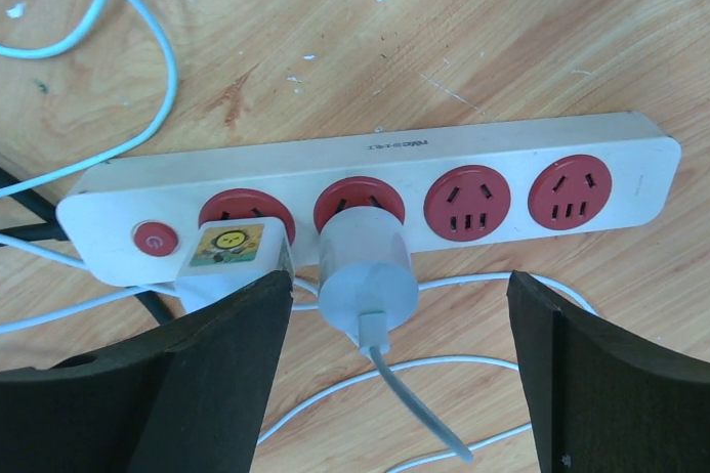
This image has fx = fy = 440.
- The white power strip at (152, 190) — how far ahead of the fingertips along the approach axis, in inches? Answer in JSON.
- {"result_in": 1.2}
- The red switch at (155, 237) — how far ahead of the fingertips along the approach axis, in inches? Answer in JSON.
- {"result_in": 1.0}
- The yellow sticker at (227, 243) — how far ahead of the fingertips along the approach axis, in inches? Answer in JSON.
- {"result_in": 0.6}
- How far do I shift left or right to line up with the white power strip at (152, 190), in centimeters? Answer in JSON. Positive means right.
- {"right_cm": -9.0}
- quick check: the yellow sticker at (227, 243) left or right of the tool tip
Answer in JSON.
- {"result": "left"}
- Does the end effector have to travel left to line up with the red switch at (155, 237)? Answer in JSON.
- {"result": true}
